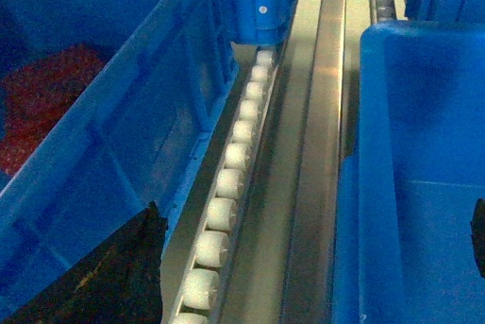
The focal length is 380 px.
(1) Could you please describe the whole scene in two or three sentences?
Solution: Blue plastic bins stand on either side of a metal rack fitted with a row of white rollers. The bin on the left holds some dark red material, while the visible part of the one on the right looks empty. Dark gripper parts show at the left and right edges of the picture.
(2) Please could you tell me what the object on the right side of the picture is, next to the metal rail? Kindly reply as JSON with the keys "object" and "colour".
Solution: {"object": "plastic bin", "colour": "blue"}
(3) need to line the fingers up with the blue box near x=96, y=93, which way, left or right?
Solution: Left.
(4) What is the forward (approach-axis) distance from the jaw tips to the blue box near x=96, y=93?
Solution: About 12.4 cm.
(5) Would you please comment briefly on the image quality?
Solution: Slightly soft and grainy.
